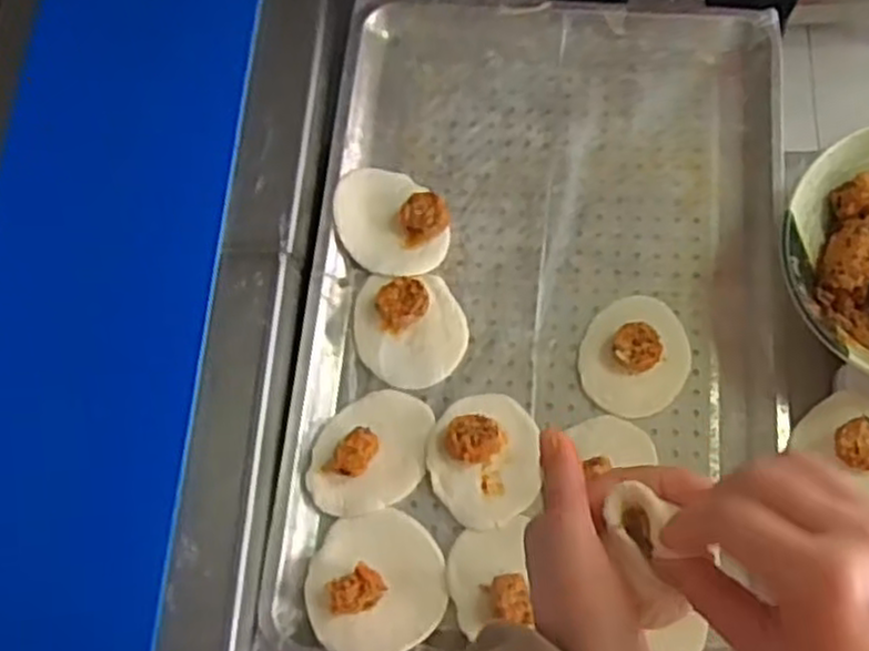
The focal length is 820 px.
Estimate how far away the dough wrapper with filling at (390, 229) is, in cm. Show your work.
Edges: (333, 221), (450, 221)
Real span ≈ 10.0 cm
Apparent span = 450 − 333 = 117 px
Distance from the camera = focal length × real span ÷ apparent span = 820 × 10.0 ÷ 117 = 70.1 cm
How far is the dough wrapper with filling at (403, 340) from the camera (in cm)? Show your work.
Edges: (352, 333), (469, 333)
Real span ≈ 9.6 cm
Apparent span = 469 − 352 = 117 px
Distance from the camera = focal length × real span ÷ apparent span = 820 × 9.6 ÷ 117 = 67.3 cm
